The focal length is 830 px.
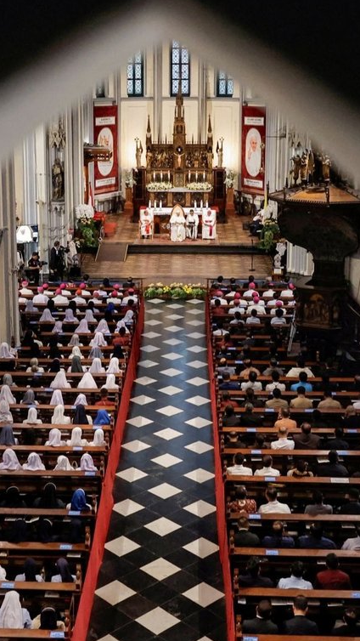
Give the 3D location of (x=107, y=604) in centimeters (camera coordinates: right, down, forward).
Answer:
(-84, 329, 961)

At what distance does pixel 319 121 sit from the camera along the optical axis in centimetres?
97

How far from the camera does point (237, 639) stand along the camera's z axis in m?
7.29

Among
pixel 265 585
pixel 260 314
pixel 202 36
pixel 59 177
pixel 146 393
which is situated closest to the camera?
pixel 202 36

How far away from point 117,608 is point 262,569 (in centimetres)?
184

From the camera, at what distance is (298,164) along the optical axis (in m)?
17.6

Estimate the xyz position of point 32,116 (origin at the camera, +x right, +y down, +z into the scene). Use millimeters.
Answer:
(-190, -264, 1080)

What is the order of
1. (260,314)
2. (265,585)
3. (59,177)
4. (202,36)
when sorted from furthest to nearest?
1. (59,177)
2. (260,314)
3. (265,585)
4. (202,36)

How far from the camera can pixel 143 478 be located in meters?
12.9

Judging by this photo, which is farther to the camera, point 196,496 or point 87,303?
point 87,303

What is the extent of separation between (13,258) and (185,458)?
7308 mm

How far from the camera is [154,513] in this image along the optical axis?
11.8 m

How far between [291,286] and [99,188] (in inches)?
592

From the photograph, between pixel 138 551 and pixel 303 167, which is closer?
pixel 138 551

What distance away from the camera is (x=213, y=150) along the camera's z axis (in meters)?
37.1

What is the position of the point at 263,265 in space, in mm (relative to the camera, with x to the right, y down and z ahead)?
(2860, -1872, 28462)

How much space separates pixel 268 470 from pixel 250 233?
21060 millimetres

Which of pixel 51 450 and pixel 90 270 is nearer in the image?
pixel 51 450

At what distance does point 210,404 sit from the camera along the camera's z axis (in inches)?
635

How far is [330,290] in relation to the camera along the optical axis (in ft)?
55.7

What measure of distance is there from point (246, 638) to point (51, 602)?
209 centimetres

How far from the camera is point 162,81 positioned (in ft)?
122

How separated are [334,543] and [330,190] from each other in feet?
25.8
